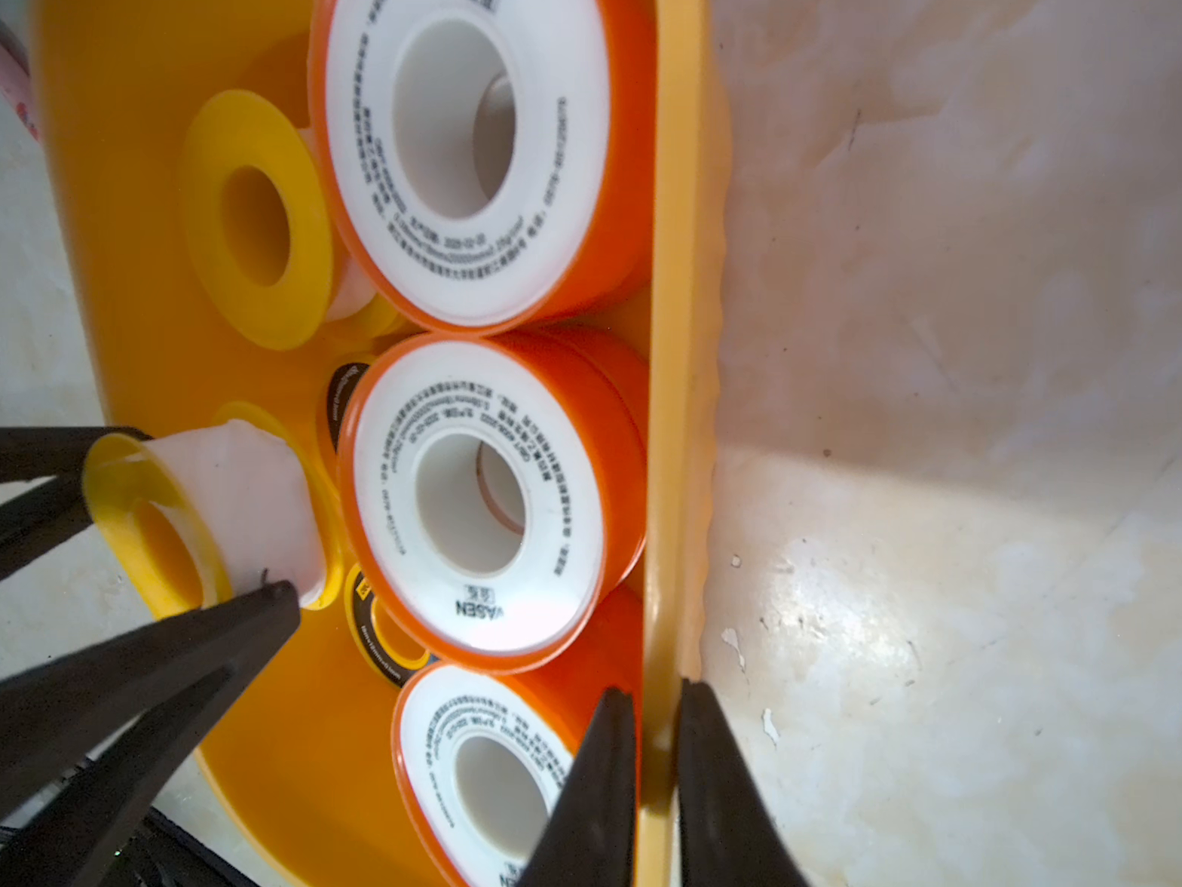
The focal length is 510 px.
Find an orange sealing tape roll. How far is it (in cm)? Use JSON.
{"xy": [492, 443], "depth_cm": 10.9}
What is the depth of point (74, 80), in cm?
12.4
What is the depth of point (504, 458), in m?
0.11
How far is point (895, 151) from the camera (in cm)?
11.3
